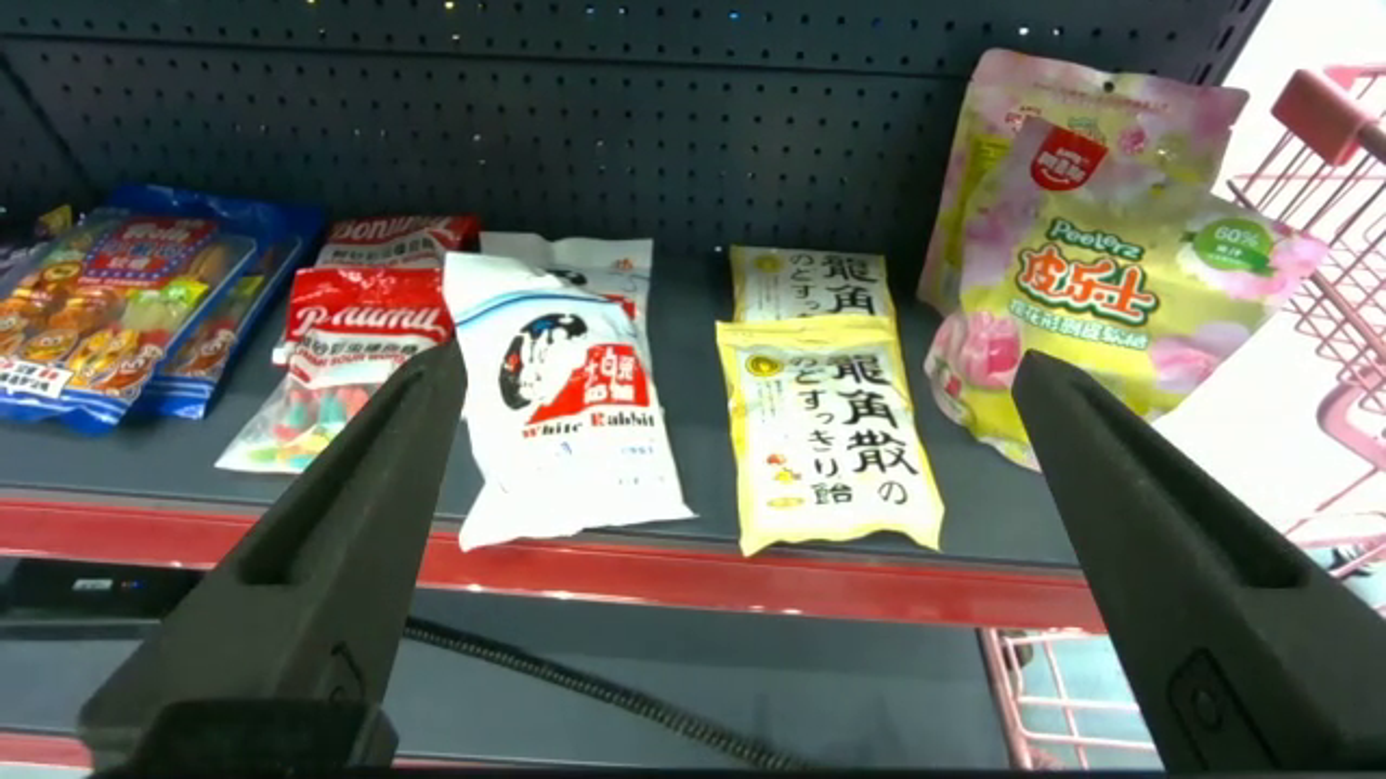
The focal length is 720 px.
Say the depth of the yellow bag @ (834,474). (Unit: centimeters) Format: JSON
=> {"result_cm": 44.9}
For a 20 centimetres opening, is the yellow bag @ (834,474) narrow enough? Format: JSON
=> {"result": true}
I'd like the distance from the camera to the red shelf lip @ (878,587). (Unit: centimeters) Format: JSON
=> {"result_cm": 43.5}
